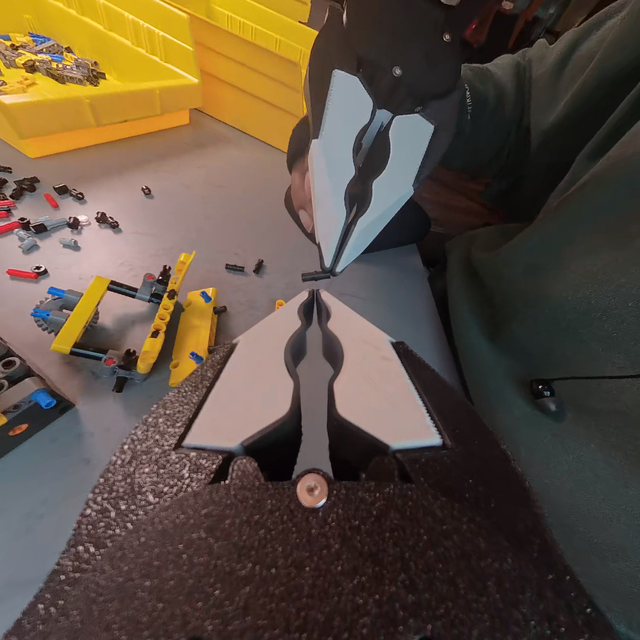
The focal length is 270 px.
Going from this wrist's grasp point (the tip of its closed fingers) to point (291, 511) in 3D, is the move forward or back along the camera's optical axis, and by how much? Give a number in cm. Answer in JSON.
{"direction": "back", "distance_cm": 10.4}

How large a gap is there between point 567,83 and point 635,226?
0.208 metres

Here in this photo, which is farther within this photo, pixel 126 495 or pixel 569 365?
pixel 569 365

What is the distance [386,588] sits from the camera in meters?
0.041

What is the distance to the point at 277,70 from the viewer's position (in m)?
0.313

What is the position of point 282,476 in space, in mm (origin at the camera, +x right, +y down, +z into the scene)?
(-22, 91, 156)

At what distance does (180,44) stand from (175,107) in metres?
0.065

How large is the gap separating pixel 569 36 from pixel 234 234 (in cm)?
37.0

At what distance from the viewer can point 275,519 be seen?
0.048 m

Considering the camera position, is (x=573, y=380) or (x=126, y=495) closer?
(x=126, y=495)

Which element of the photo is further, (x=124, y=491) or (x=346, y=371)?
(x=346, y=371)

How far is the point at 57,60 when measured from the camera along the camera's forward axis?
13.87 inches

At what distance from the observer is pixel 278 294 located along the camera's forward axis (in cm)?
23.5

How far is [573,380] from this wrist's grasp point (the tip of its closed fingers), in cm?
15.7

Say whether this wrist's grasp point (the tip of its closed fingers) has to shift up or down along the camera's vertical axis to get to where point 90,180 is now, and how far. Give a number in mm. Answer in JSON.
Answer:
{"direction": "up", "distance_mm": 118}

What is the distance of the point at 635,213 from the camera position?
15.3 cm

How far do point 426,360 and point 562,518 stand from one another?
0.397 ft

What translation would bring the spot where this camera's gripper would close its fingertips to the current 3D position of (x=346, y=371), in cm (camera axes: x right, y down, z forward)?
(0.8, 3.1, -6.8)

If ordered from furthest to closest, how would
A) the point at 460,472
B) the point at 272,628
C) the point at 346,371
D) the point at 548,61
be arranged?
1. the point at 548,61
2. the point at 346,371
3. the point at 460,472
4. the point at 272,628

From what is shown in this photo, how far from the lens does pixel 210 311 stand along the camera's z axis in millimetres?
190

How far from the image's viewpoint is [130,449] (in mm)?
63

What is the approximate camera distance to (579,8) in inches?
107.78

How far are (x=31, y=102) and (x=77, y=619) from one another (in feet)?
1.124

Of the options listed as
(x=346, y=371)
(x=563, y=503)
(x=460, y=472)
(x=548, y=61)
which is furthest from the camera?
(x=548, y=61)

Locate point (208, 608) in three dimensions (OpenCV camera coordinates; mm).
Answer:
(-16, 42, 39)

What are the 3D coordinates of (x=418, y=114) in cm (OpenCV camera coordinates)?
(5.5, -11.4, 14.9)
